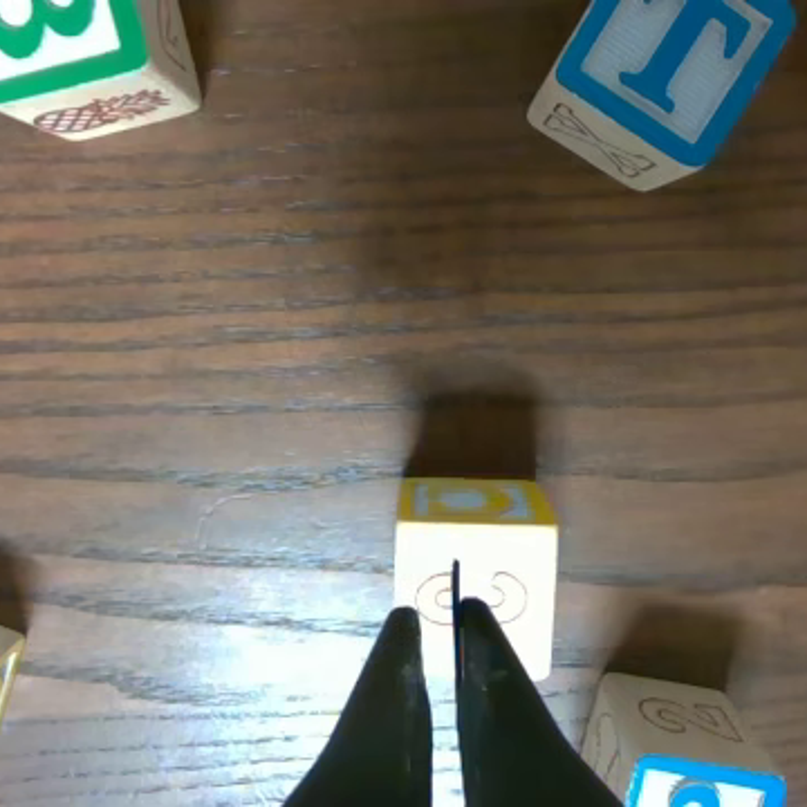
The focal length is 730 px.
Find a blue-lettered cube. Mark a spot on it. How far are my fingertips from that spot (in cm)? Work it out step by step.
Where the fingertips would meet: at (419, 667), depth ~ 9.5 cm
Blue-lettered cube: at (678, 758), depth ~ 13.7 cm
Ahead = object depth - fingertip depth = 13.7 - 9.5 = 4.2 cm
Right of the fingertips ~ 4.9 cm
Down from the fingertips ~ 3.3 cm
Straight-line distance = sqrt(ahead**2 + right**2 + down**2) = sqrt(4.2**2 + 4.9**2 + 3.3**2) = 7.2 cm
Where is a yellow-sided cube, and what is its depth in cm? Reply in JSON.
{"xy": [476, 559], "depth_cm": 13.0}
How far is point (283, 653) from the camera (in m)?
0.165
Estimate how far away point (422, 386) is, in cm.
15.5
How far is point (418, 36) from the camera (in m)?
0.144
